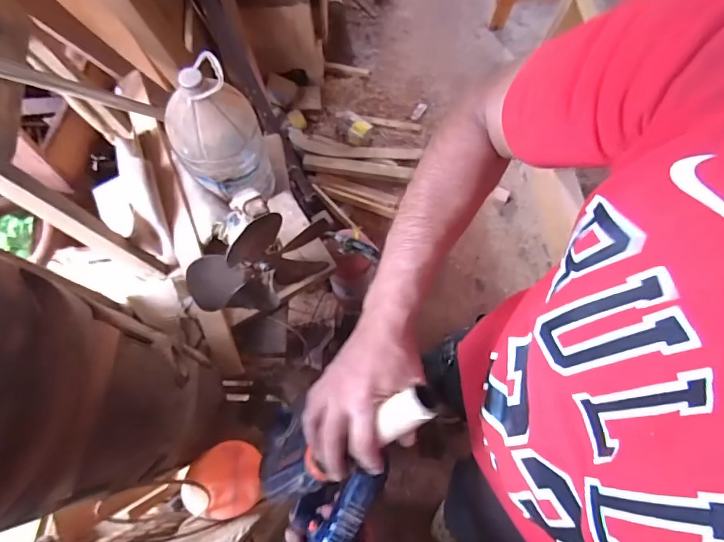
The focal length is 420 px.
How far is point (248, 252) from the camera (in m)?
0.825
